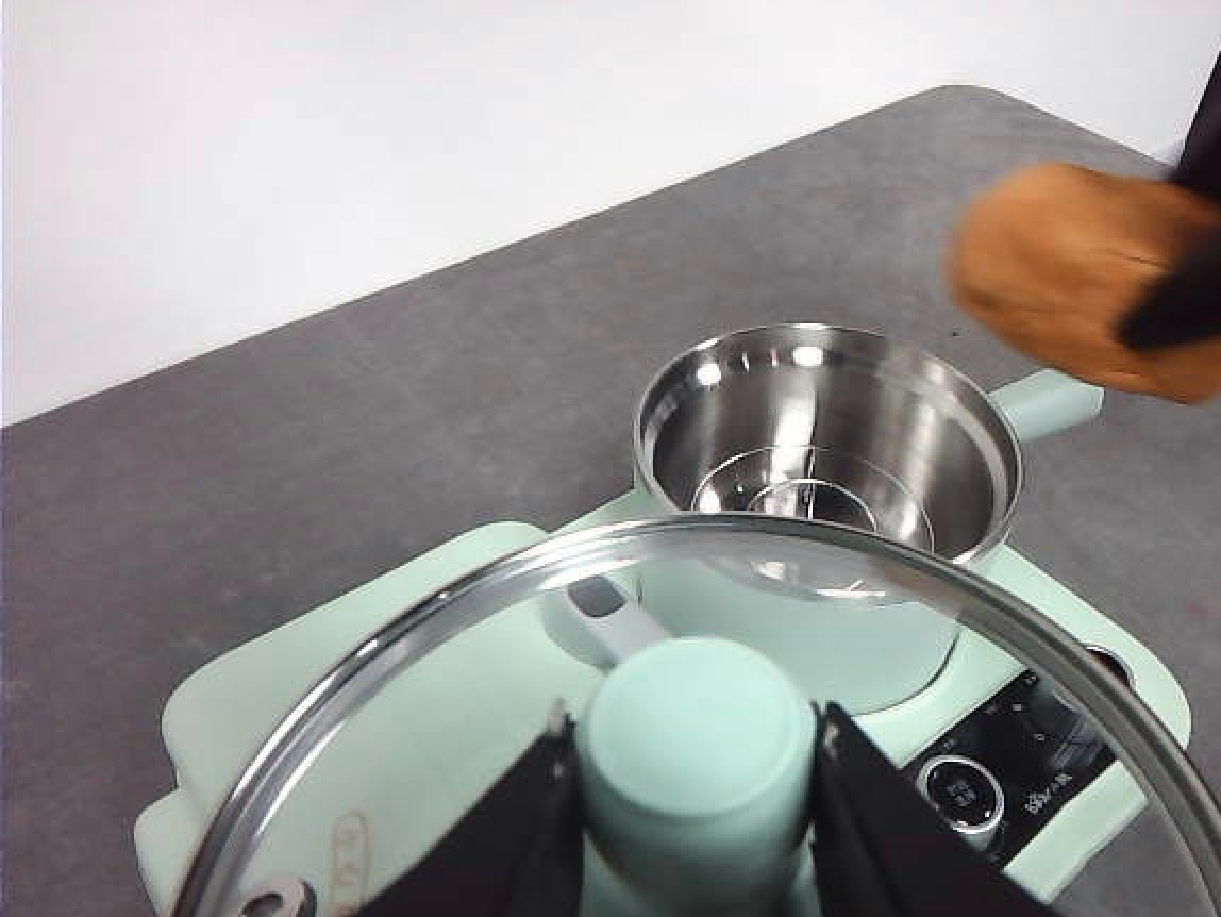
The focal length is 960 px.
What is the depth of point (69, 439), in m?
0.57
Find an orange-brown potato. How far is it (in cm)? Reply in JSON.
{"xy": [1060, 245], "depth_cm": 20.4}
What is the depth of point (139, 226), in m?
0.57
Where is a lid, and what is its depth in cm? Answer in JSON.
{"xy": [1032, 743], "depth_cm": 38.7}
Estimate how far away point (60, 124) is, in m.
0.52
